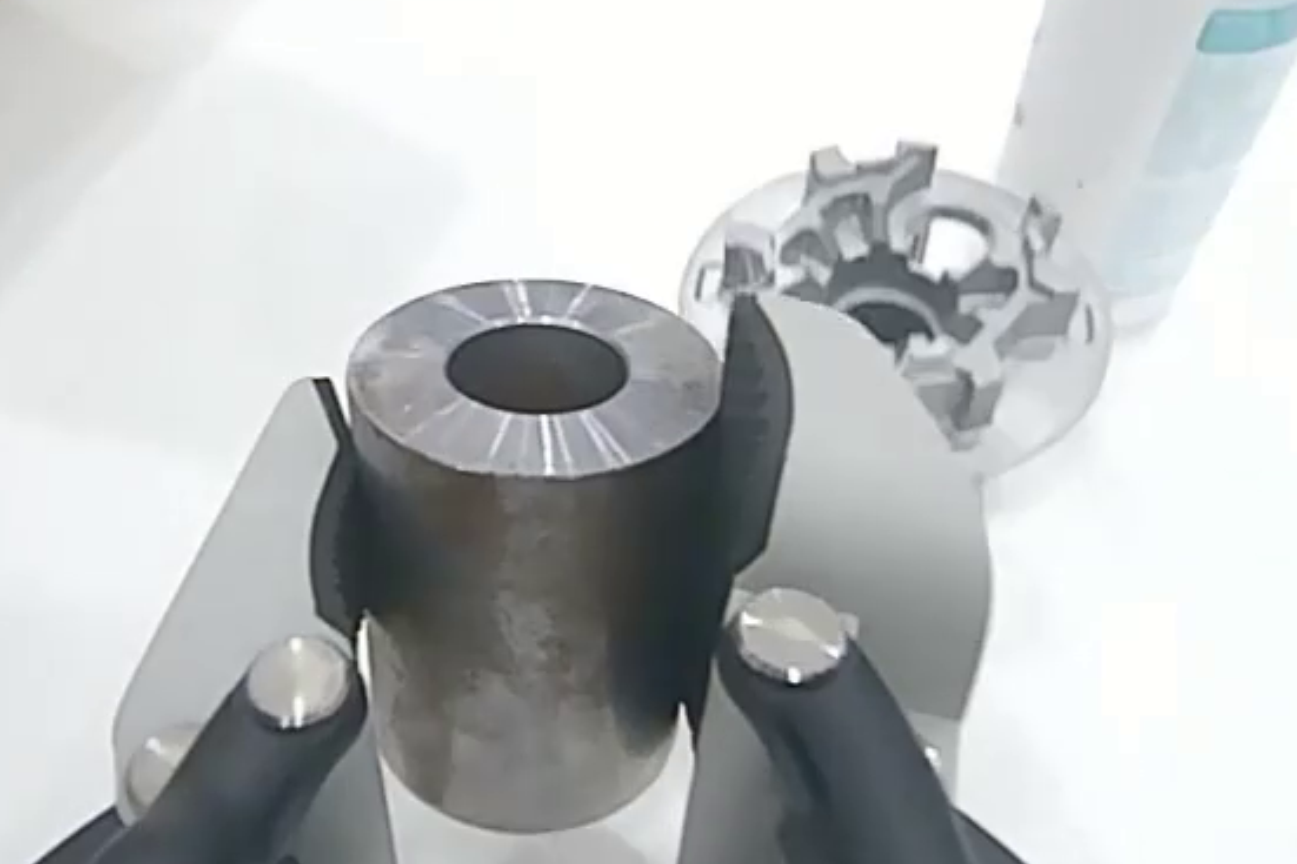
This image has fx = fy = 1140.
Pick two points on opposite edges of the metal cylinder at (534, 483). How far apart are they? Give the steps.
Real span: about 5.7 cm
Edges: (532, 280), (538, 829)
Apparent span = sqrt((538 - 532)^2 + (829 - 280)^2) = 549 px
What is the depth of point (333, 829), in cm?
8.5
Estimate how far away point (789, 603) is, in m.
0.087
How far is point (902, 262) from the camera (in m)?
0.160
